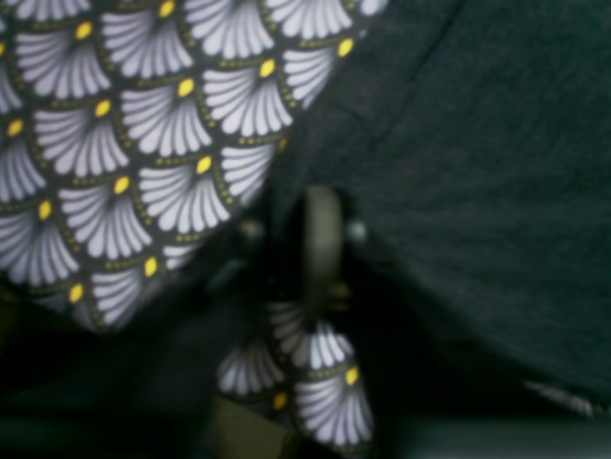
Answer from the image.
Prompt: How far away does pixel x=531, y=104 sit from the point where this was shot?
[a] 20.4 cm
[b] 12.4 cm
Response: [b] 12.4 cm

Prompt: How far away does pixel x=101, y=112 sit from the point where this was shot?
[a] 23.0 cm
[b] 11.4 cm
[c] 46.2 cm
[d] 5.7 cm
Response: [b] 11.4 cm

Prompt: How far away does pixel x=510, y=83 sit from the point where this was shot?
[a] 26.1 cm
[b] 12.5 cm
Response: [b] 12.5 cm

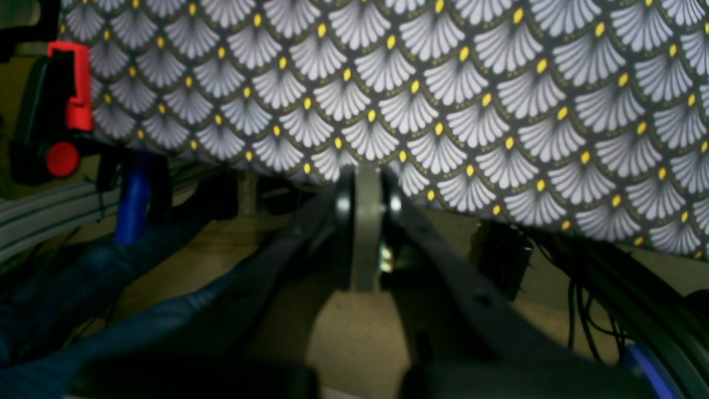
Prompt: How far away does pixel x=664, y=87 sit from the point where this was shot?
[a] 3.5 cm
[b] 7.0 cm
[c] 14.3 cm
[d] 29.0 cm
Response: [c] 14.3 cm

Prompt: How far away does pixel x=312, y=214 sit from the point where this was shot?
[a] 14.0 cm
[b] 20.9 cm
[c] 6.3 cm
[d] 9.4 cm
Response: [d] 9.4 cm

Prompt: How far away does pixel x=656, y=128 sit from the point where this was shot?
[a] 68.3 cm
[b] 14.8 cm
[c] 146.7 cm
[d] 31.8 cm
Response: [b] 14.8 cm

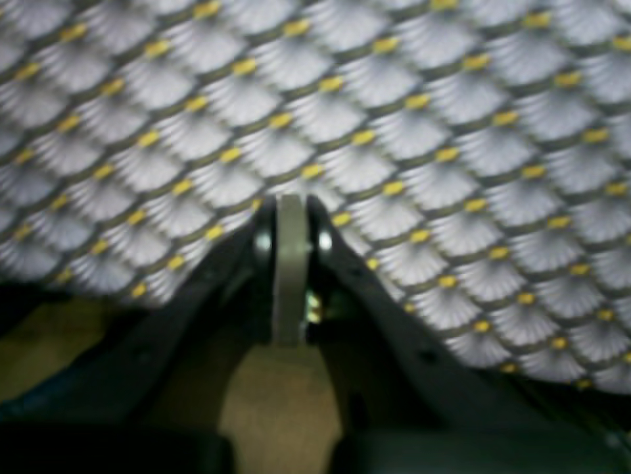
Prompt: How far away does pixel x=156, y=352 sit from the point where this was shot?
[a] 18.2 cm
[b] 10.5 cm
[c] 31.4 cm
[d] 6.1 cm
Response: [d] 6.1 cm

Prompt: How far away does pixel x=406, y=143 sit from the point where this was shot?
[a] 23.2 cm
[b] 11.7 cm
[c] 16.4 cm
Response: [c] 16.4 cm

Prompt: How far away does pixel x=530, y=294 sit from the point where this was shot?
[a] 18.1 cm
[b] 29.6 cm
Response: [a] 18.1 cm

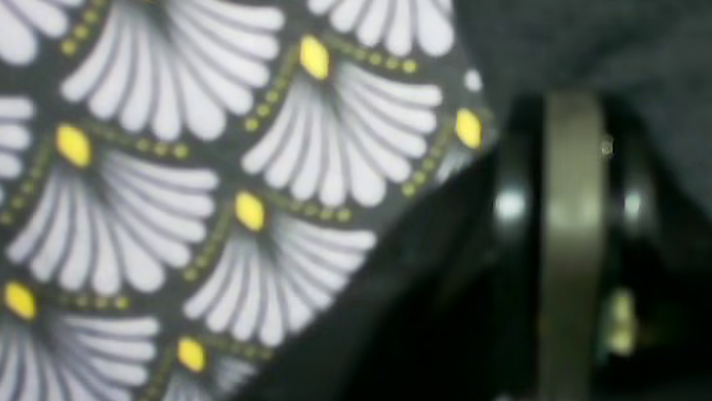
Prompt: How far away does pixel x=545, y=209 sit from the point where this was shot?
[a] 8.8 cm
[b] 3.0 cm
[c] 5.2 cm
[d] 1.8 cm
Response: [a] 8.8 cm

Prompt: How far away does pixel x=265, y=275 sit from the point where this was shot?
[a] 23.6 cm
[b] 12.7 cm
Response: [b] 12.7 cm

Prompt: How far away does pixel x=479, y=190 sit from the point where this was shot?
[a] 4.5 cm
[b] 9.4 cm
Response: [b] 9.4 cm

